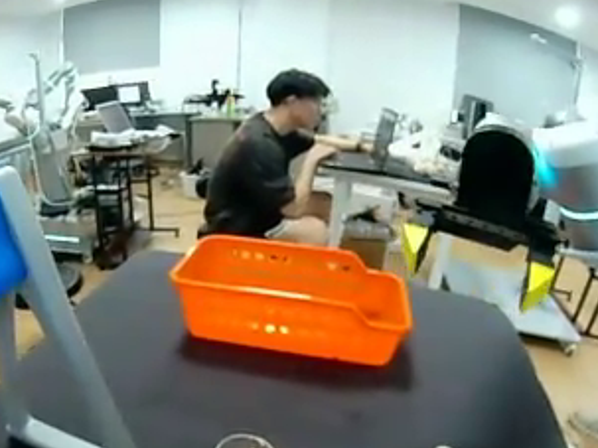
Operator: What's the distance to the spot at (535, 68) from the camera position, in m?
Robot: approximately 4.598m
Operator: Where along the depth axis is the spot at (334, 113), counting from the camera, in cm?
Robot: approximately 501.0cm
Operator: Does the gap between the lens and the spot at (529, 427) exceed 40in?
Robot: no
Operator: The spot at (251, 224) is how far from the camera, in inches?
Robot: approximately 66.2in
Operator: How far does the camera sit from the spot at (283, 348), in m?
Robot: approximately 0.499m
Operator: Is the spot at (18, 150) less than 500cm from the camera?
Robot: yes
